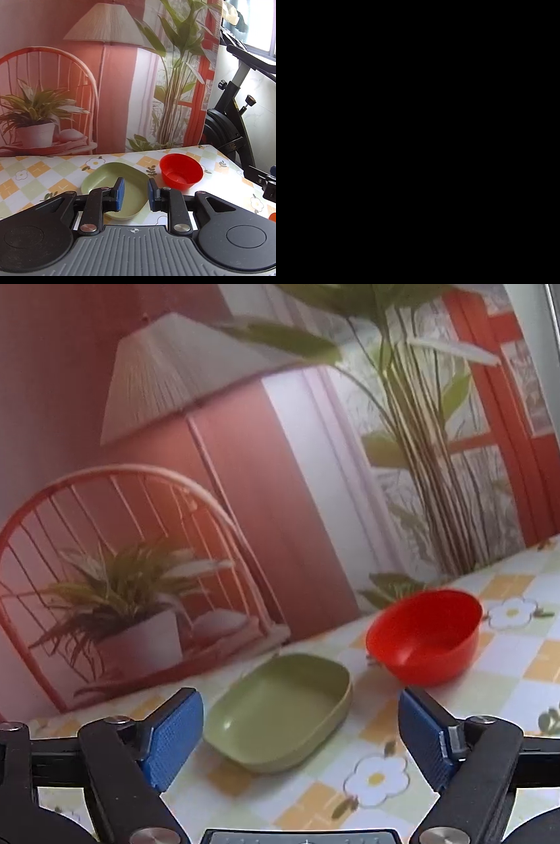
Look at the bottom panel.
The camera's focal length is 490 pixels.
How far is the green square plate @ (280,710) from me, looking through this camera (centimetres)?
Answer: 50.6
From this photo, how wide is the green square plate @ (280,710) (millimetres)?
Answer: 144
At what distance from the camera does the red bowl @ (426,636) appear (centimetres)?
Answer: 49.6
